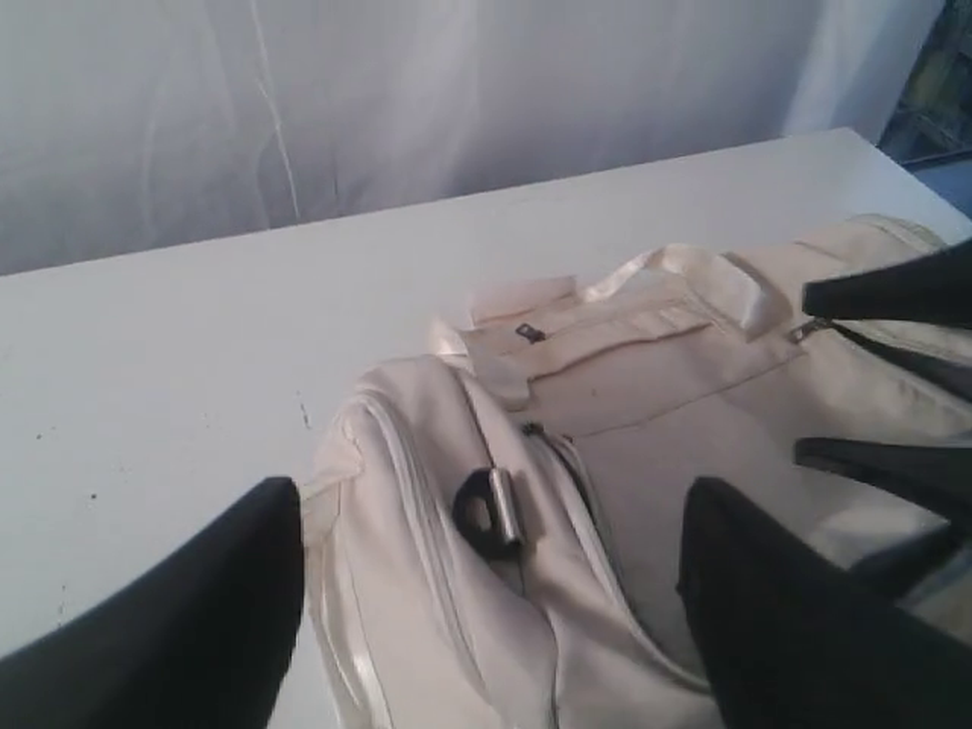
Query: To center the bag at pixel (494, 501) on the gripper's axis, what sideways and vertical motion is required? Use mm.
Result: Right by 3 mm / down by 128 mm.
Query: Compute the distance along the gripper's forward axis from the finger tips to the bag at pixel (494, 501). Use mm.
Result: About 202 mm.
